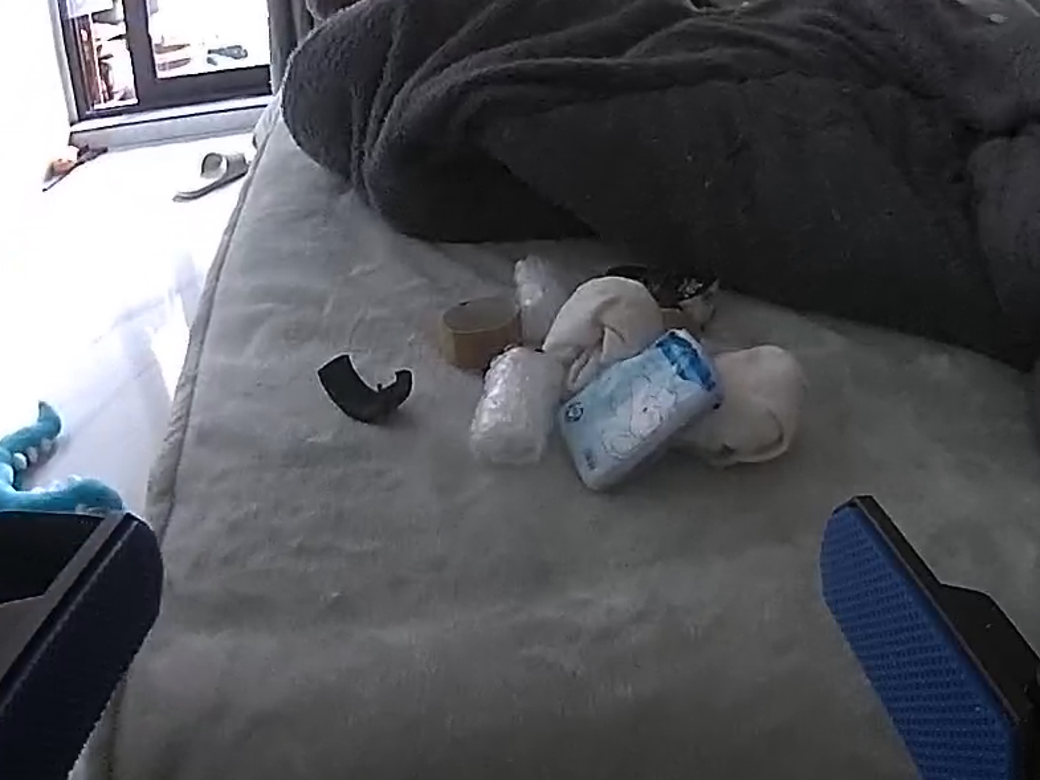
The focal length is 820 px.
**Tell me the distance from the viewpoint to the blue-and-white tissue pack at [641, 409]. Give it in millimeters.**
Around 352 mm.

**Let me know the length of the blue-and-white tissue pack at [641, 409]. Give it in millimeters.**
Around 77 mm.

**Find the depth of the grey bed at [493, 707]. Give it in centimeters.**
Around 25.5 cm.

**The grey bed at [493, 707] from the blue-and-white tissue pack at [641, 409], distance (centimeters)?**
Around 14.8 cm.

